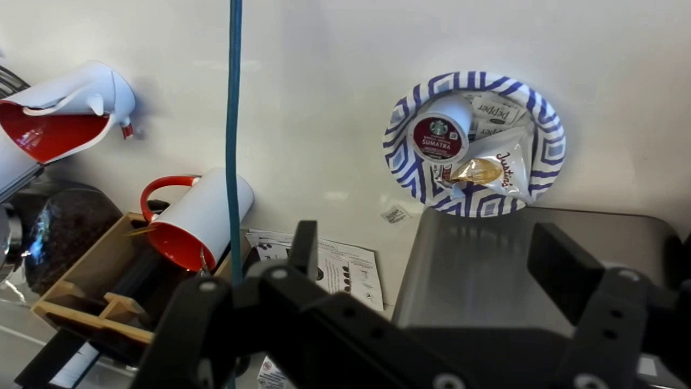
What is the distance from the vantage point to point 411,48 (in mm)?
332

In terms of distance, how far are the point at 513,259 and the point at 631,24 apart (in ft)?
0.67

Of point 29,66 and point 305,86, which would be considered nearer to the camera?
point 305,86

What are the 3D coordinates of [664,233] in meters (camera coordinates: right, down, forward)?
(0.281, 0.033, 0.352)

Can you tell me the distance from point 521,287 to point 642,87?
0.18 m

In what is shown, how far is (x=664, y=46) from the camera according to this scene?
27.1cm

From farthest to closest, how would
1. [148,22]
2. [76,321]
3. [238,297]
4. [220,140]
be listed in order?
[76,321] > [220,140] > [148,22] > [238,297]

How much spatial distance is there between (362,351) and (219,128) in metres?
0.44

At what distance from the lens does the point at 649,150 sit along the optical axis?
12.68 inches

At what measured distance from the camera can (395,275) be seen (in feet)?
1.80

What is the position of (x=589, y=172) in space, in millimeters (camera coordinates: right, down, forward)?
(215, -21, 353)

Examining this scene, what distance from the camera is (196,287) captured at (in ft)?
0.35

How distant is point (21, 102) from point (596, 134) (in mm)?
548

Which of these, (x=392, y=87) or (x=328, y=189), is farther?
(x=328, y=189)

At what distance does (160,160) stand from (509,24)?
476 mm

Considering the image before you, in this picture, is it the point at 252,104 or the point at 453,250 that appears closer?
the point at 453,250

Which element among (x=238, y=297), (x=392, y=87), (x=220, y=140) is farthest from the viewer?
(x=220, y=140)

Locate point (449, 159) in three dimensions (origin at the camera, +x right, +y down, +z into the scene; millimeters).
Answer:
(84, -31, 330)

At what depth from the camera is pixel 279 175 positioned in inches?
19.58

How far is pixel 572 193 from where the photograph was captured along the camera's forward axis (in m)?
0.37

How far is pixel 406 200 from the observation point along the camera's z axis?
1.479 feet

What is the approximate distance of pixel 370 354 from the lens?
3.10 inches

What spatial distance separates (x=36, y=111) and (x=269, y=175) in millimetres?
251
